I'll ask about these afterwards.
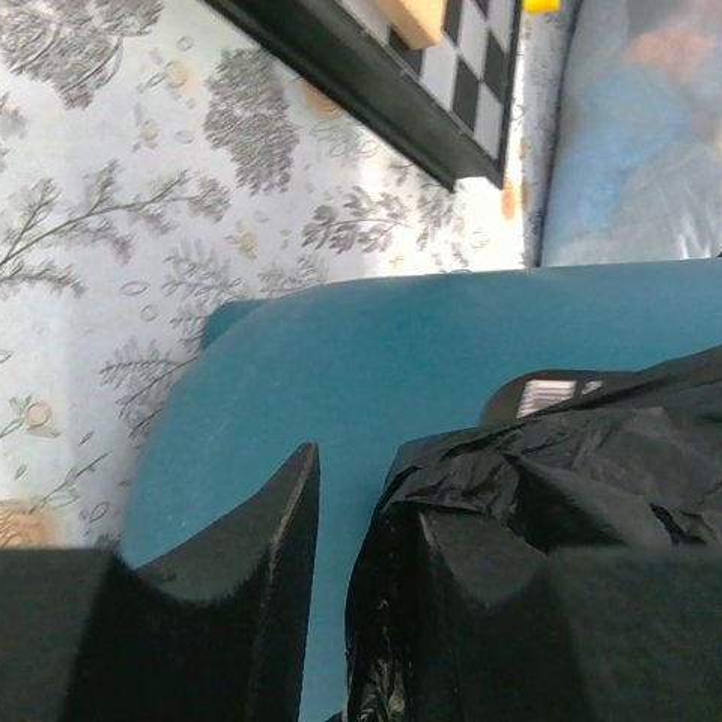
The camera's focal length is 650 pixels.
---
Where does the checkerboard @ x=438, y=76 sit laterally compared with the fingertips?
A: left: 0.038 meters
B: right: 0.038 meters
B
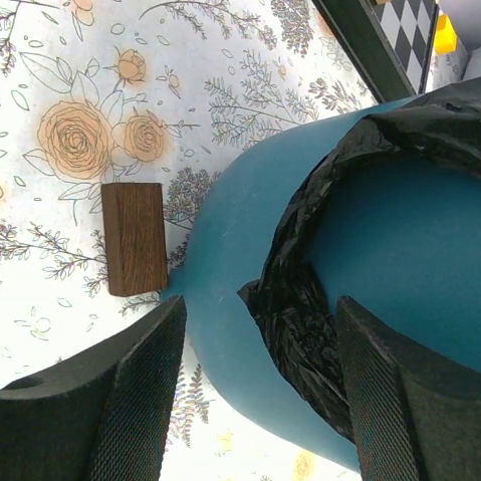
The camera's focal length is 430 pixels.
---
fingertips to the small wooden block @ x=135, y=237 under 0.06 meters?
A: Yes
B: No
B
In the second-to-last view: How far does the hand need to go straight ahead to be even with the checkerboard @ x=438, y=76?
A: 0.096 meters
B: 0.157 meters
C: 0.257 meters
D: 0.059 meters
C
